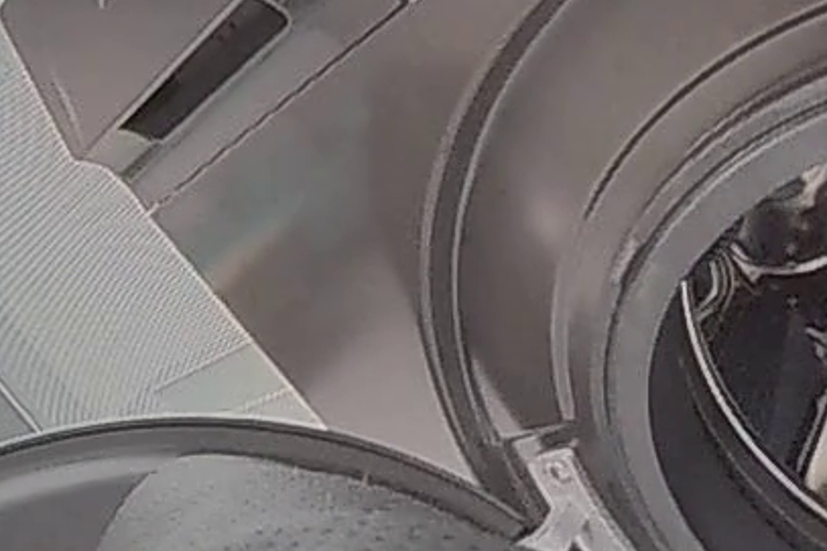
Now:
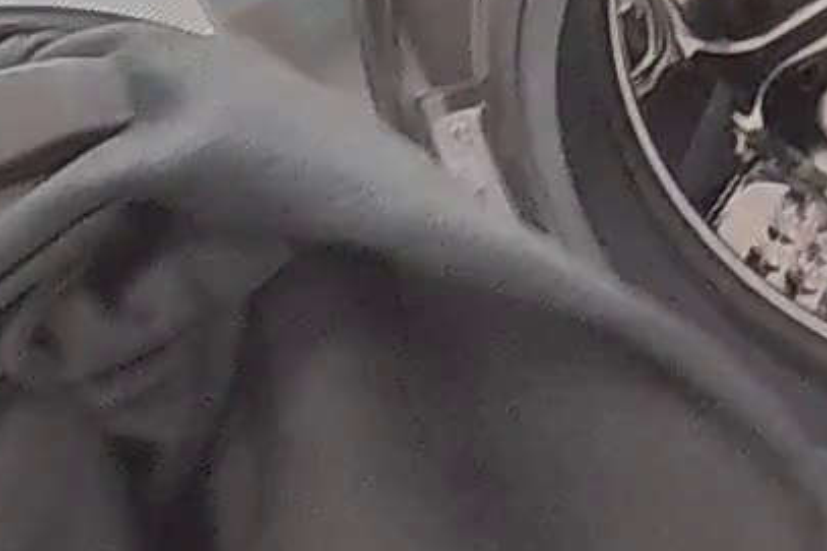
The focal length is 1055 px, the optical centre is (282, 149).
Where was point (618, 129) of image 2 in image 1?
[710, 426]
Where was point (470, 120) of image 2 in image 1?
[563, 458]
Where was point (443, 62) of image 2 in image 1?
[530, 406]
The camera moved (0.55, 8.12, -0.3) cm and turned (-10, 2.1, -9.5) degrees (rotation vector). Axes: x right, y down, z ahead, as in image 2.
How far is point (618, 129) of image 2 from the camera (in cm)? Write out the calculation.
Match in image 1: (710, 426)
Lens distortion: too large to triangulate
Depth ≈ 45.1 cm
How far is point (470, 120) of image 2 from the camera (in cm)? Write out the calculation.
Match in image 1: (563, 458)
Lens distortion: too large to triangulate
Depth ≈ 44.3 cm
